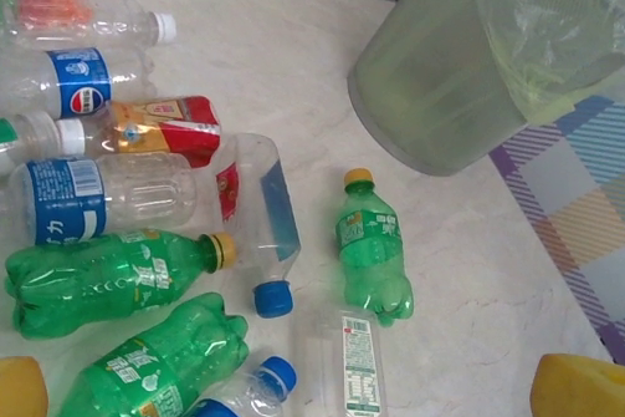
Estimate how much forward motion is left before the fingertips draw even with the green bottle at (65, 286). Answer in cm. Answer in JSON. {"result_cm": 18.0}
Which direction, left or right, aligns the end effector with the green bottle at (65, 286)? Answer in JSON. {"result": "left"}
